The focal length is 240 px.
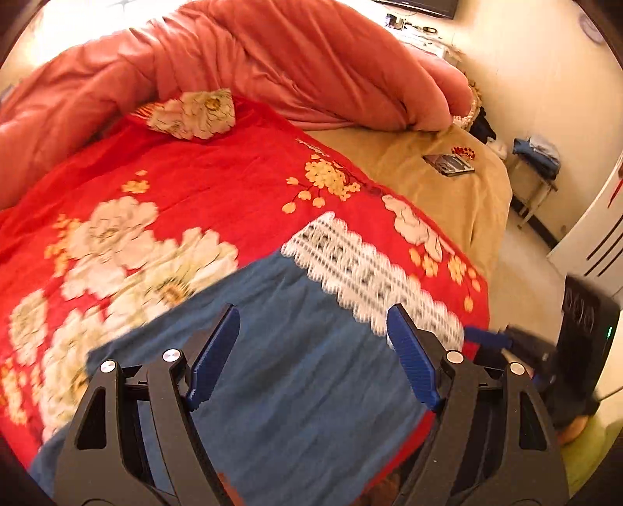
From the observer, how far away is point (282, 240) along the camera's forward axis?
10.10 inches

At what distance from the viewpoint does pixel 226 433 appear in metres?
0.119

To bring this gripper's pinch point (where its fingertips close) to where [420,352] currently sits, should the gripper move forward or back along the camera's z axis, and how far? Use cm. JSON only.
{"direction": "back", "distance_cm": 5.5}

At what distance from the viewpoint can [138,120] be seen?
0.994 ft

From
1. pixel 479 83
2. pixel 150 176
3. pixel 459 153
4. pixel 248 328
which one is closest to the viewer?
pixel 248 328

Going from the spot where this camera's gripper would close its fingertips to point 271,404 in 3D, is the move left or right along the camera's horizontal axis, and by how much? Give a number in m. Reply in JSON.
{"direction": "left", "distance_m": 0.028}

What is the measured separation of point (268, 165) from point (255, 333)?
0.239 meters

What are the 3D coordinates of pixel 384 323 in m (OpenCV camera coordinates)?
(0.063, 0.064, 0.194)

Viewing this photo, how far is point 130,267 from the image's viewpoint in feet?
0.684

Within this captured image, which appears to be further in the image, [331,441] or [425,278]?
[425,278]

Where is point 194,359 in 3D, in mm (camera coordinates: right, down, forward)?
(-41, 39, 71)

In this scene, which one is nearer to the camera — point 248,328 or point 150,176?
point 248,328

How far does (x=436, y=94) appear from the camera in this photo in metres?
0.345

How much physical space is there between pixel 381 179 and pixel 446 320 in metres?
0.244

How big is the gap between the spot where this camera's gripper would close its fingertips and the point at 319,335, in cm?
6.5

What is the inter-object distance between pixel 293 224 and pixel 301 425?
205 mm

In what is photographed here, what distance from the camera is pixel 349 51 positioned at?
30.4 centimetres

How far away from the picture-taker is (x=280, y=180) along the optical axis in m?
0.311

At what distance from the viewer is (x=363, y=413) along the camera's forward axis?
0.146m

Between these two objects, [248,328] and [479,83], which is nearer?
[248,328]

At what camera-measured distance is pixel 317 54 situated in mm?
328

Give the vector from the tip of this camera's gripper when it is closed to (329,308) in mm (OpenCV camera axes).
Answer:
(16, 16, 70)

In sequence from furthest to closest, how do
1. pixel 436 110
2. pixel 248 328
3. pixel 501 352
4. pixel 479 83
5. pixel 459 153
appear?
pixel 479 83, pixel 459 153, pixel 436 110, pixel 501 352, pixel 248 328

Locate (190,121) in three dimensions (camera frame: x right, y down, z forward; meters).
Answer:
(-0.199, -0.210, 0.321)

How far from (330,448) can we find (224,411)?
3.14 inches

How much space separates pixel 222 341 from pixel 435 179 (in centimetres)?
44.8

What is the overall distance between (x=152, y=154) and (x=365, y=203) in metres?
0.362
